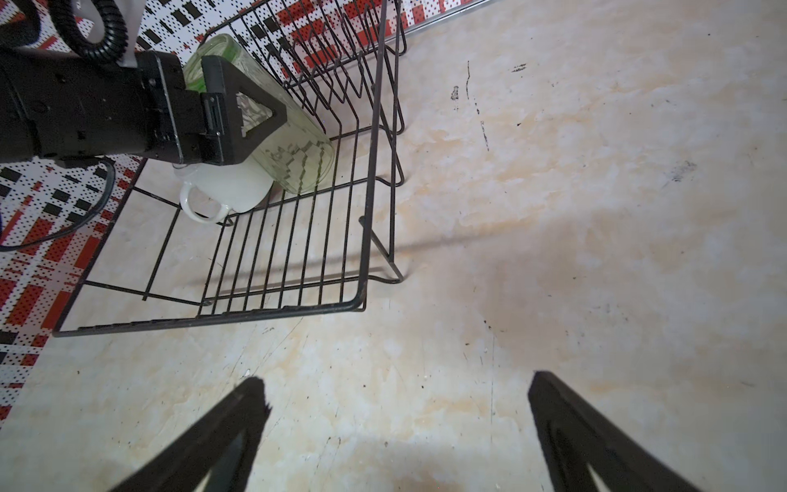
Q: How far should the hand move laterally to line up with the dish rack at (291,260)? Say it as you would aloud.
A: Thirteen centimetres left.
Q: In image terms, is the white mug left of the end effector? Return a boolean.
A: True
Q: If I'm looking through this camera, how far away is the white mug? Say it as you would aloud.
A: Thirty-three centimetres.
